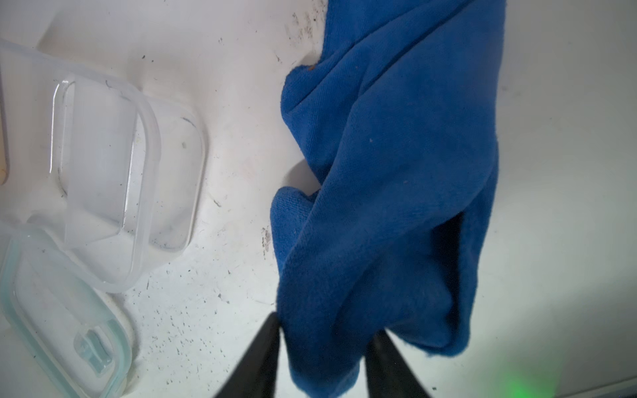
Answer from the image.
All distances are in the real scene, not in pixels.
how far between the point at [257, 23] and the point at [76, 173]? ~24.8 cm
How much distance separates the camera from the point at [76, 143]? ~23.5 cm
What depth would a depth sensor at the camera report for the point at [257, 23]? ~16.9 cm
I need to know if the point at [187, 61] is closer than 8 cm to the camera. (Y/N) N
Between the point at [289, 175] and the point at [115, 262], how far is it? ~22.1 cm
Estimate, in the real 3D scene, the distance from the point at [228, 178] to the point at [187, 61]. ~9.8 cm
